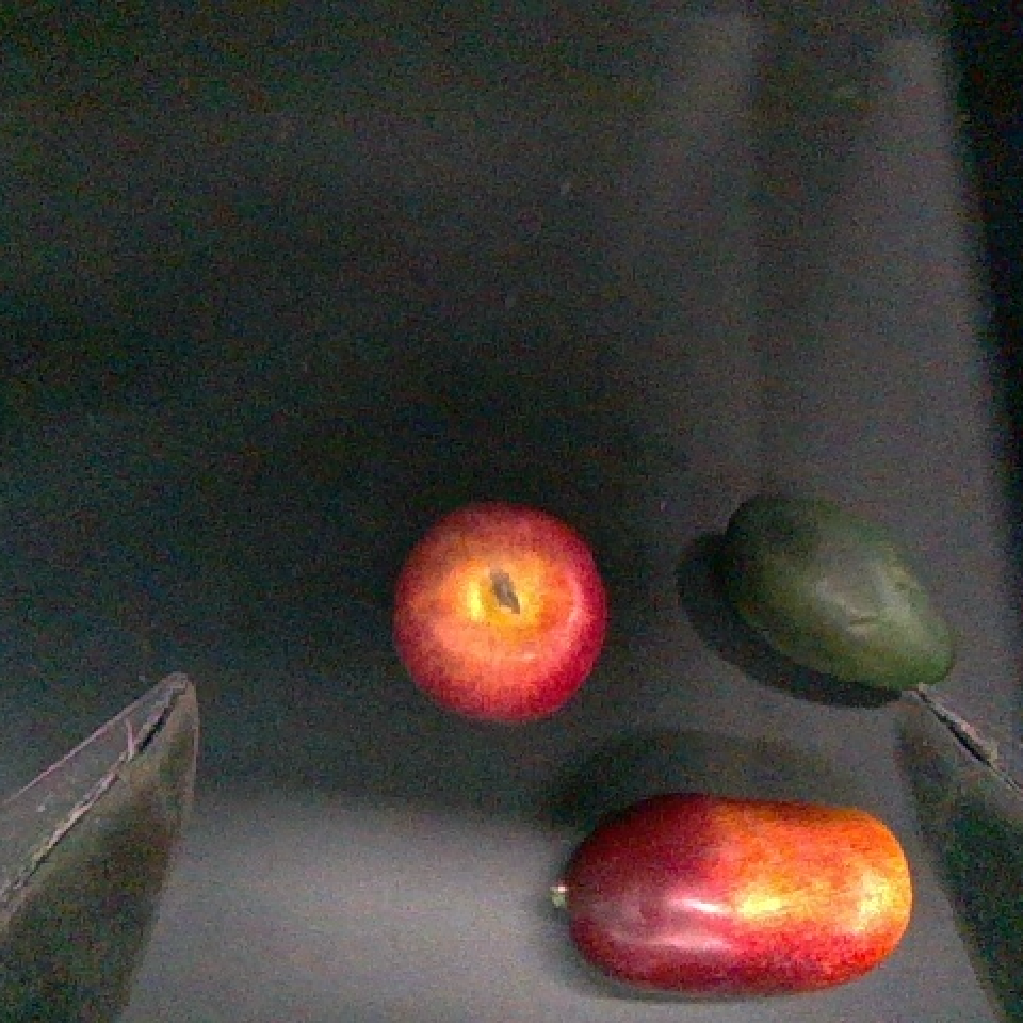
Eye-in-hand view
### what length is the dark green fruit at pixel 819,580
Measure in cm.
8.3

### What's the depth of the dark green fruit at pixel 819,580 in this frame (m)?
0.282

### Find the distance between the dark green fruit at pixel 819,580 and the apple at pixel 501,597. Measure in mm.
109

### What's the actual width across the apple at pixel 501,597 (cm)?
6.7

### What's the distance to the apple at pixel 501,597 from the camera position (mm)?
257

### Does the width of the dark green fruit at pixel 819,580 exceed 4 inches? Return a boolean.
false

